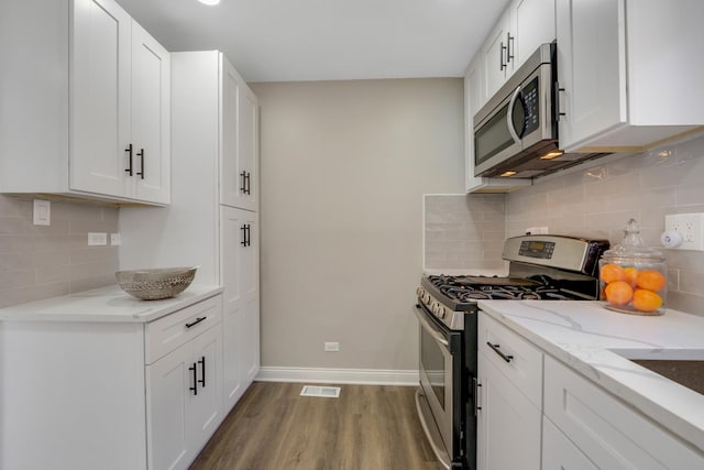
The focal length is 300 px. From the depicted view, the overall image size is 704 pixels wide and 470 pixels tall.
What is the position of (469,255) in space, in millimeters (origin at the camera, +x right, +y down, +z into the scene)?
(945, 169, 2404)

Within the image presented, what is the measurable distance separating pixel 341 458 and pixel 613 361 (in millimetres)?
1476

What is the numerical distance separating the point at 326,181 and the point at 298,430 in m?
1.77

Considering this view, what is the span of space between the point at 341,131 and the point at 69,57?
5.34 ft

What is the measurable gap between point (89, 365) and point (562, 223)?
7.80 ft

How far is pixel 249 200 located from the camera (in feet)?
7.33

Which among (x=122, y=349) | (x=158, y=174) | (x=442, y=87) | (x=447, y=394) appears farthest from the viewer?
(x=442, y=87)

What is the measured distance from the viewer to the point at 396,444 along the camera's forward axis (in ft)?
5.70

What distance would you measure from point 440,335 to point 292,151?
180 centimetres

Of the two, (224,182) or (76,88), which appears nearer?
(76,88)

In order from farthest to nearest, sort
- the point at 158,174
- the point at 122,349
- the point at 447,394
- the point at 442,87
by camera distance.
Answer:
the point at 442,87
the point at 158,174
the point at 447,394
the point at 122,349

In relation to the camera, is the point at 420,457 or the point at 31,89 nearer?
the point at 31,89

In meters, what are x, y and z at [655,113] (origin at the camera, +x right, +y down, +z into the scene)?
(0.92, -0.37, 0.90)

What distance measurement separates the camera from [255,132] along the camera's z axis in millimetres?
2365

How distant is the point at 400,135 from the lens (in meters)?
2.43

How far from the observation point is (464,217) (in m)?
2.41

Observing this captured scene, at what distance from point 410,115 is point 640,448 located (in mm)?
2316

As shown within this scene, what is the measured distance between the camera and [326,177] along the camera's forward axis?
245 cm

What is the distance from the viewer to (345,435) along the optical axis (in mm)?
1806

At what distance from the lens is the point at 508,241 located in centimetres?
214

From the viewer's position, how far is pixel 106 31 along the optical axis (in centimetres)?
140

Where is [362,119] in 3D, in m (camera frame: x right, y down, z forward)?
(0.09, -0.95, 2.44)
